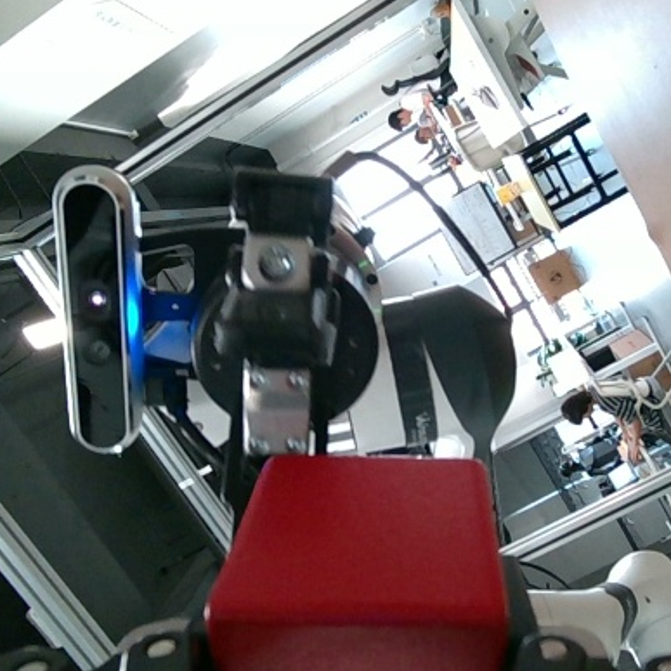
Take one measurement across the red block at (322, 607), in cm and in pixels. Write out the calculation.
Physical size: about 4.9 cm
Edge pixels: (208, 607), (505, 607)
Size in the image = 505 - 208 = 297 px
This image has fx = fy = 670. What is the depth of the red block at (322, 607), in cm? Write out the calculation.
Depth = focal length * physical size / size in the image = 670 * 4.9 / 297 = 11.1 cm
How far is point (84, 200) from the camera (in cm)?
20.7
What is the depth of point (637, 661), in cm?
82.6
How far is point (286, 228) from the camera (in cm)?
18.0
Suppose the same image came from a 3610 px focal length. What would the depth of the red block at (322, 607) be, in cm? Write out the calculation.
Depth = focal length * physical size / size in the image = 3610 * 4.9 / 297 = 59.6 cm
